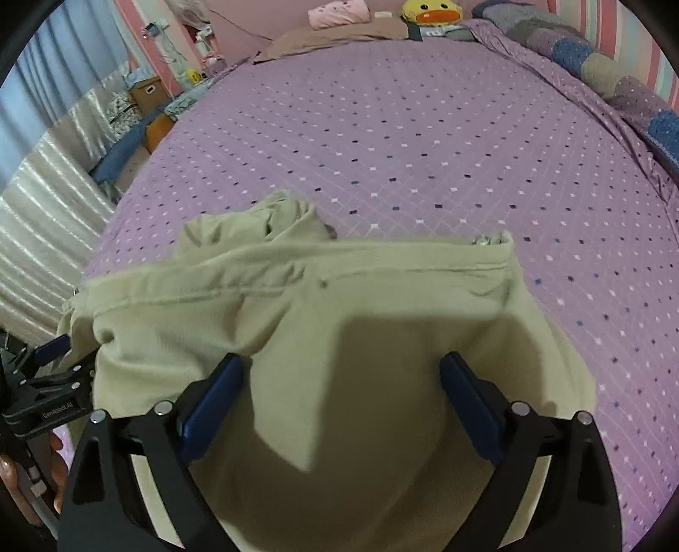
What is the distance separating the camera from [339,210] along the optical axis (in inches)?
12.36

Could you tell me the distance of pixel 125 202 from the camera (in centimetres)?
52.4

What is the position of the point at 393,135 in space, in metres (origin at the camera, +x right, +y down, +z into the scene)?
(0.085, -0.221, 0.369)

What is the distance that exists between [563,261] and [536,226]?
5.5 centimetres

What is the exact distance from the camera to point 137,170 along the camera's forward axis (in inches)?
47.70

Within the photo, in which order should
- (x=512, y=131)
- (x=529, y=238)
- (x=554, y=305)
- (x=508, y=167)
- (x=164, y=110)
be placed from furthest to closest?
1. (x=164, y=110)
2. (x=512, y=131)
3. (x=508, y=167)
4. (x=529, y=238)
5. (x=554, y=305)

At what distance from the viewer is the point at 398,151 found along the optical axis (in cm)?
34.7

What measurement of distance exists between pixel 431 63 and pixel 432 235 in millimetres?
634

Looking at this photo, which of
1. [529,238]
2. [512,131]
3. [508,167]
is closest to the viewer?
[529,238]

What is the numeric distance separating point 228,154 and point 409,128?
0.346 m

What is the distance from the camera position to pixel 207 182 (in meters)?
0.426

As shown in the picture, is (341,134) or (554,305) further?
(341,134)

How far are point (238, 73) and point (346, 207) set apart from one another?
43.53 inches

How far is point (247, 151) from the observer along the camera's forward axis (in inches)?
17.38

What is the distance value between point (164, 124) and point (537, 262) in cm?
193.4

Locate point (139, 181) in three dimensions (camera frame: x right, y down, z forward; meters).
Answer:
(-0.565, -0.271, 0.554)

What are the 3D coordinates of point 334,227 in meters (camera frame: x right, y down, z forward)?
(-0.006, -0.056, 0.303)

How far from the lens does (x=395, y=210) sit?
296 mm

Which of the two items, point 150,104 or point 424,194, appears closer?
point 424,194

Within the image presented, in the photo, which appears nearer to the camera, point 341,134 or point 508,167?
point 508,167

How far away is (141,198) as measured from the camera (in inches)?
19.39

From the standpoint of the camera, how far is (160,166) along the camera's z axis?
0.547 m

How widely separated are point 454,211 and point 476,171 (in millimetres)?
86
